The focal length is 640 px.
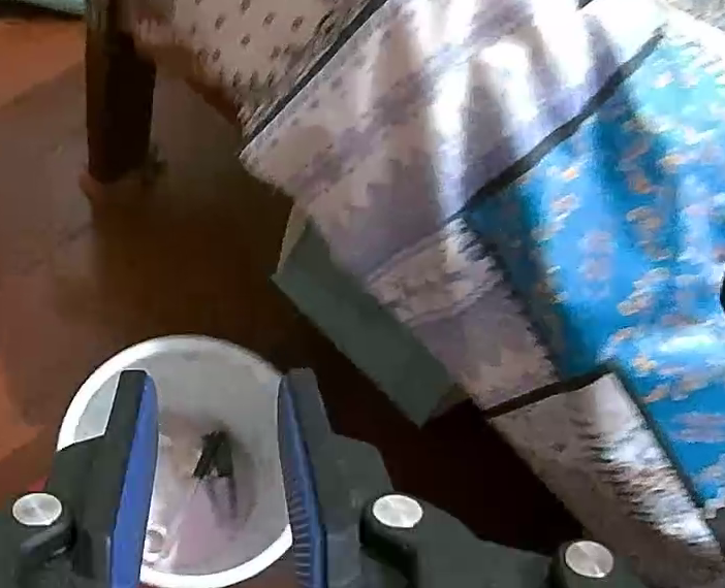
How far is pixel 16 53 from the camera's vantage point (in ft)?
2.402

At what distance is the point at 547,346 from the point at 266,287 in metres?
0.428

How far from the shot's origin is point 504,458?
2.354ft

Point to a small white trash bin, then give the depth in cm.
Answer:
[179,367], 47.6 cm

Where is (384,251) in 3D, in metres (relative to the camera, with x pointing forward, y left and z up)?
(0.357, -0.013, 0.024)

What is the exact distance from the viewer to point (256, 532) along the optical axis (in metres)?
0.483

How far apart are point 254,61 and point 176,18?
0.239ft

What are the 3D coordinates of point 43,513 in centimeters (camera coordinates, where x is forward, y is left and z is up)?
(7.3, 4.0, -3.0)

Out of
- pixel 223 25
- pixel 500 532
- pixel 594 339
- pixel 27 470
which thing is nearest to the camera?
pixel 594 339

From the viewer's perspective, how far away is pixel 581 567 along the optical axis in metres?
0.073

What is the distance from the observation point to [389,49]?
297 mm

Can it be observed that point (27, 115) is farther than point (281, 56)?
Yes

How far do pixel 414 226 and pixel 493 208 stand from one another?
0.144ft

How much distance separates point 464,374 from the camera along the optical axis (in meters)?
0.389

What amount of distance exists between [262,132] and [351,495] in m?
0.286

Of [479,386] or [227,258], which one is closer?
[479,386]

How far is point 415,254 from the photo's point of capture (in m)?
0.350

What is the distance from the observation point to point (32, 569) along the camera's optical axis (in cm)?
6.6
